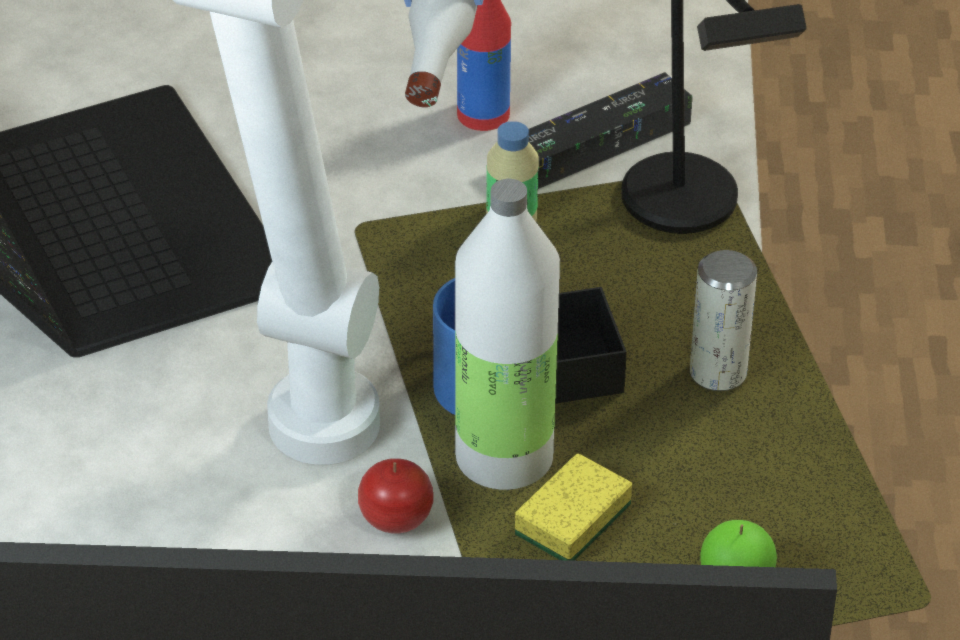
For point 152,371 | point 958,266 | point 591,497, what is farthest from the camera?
point 958,266

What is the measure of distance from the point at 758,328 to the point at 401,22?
0.594 m

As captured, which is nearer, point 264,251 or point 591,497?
point 591,497

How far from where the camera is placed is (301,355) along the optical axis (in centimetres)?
236.8

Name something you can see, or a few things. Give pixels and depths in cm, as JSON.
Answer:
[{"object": "box", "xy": [605, 128], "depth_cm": 272.2}, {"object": "sponge", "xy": [573, 508], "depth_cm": 235.2}]

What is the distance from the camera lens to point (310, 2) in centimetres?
293.9

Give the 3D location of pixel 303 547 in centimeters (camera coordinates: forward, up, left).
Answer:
(235.6, -19.8, 15.4)

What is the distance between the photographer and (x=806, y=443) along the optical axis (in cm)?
245.1

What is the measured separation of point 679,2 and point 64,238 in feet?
2.092

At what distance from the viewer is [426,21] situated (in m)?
2.466

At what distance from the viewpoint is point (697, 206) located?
8.742 ft

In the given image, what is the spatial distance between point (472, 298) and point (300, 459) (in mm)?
264

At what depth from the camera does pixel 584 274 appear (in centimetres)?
261.7

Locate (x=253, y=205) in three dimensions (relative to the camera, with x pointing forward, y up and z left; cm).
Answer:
(269.1, 11.4, 22.5)

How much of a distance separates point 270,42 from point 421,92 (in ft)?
1.403

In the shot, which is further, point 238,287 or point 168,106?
point 168,106

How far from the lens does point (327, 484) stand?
7.913 feet

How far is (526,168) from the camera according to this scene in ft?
8.565
